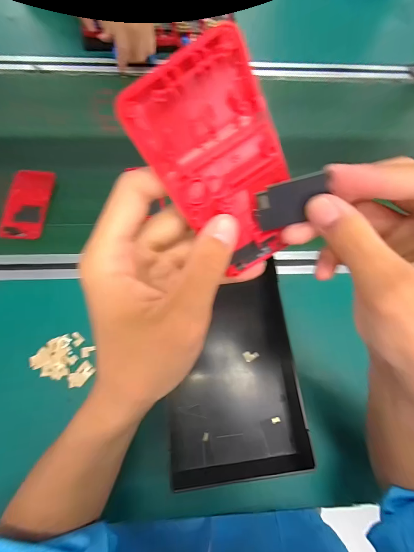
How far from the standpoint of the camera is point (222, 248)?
0.153 m

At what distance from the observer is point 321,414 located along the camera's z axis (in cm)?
38.4

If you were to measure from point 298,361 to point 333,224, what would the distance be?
0.307m

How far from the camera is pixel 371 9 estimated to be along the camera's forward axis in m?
0.786

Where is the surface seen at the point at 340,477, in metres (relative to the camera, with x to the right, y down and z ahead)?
(0.171, 0.256, 0.353)

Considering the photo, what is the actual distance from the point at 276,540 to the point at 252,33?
4.137 feet

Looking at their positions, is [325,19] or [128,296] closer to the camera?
[128,296]

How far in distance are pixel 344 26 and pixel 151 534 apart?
1324mm

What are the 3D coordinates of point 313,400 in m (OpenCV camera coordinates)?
(0.151, 0.176, 0.392)

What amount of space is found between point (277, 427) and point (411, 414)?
0.626ft

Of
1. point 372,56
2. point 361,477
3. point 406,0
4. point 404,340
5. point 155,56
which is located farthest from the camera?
point 372,56

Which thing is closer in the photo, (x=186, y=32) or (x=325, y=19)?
(x=186, y=32)

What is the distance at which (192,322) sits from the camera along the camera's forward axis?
0.142 metres

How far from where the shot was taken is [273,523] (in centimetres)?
38.4

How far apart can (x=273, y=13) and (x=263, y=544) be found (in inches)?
50.26

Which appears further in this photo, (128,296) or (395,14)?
(395,14)

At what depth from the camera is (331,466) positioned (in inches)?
14.23

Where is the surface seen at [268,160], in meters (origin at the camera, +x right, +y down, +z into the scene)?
(0.033, -0.061, 0.147)

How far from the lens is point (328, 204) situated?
0.146 metres

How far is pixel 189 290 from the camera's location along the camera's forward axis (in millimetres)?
141

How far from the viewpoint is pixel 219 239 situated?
152mm

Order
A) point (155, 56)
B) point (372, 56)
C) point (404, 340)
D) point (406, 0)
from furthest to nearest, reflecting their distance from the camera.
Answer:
point (372, 56)
point (406, 0)
point (155, 56)
point (404, 340)

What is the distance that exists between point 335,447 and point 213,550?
0.647 feet
